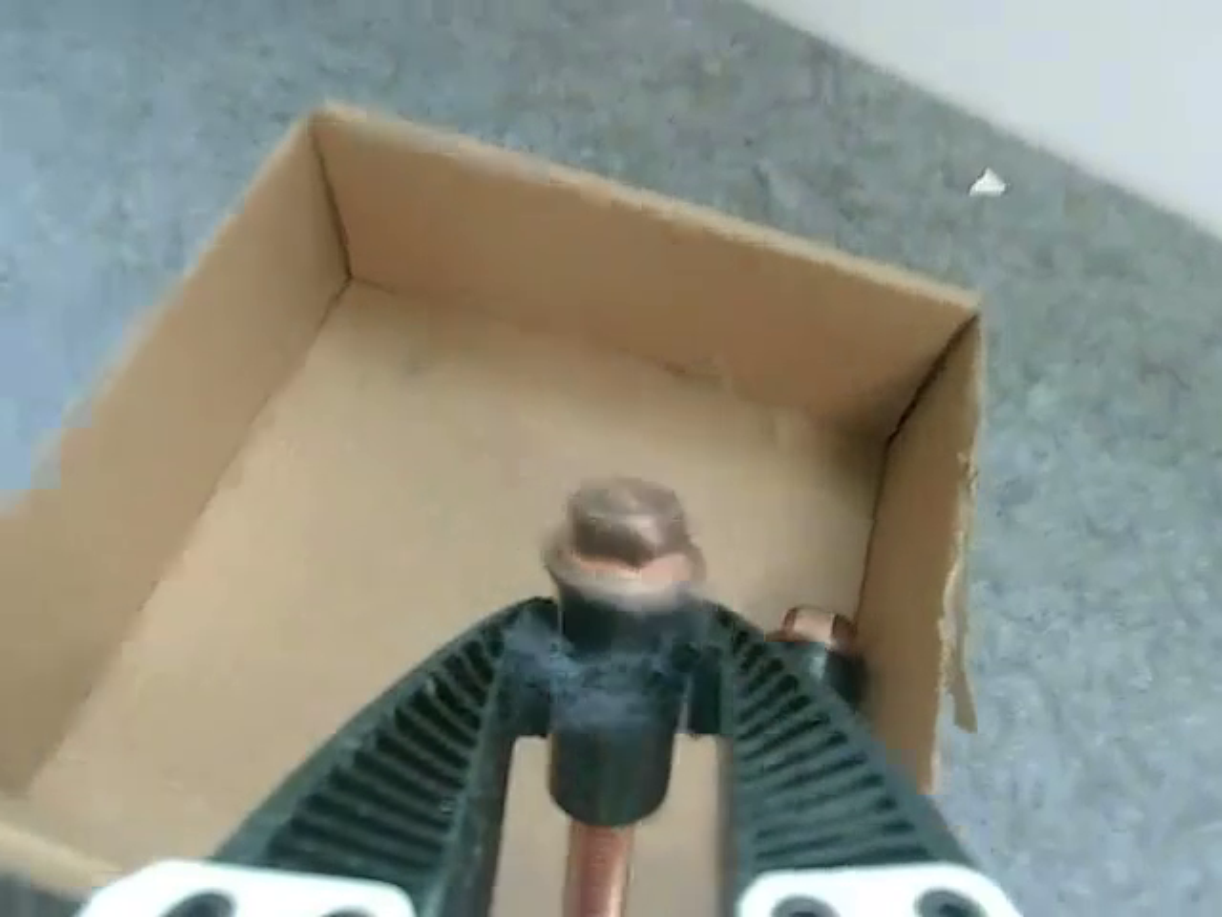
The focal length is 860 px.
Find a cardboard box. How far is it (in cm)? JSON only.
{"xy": [434, 329], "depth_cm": 23.0}
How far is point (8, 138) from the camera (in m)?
0.259
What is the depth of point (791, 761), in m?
0.092
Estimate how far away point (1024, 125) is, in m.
0.299
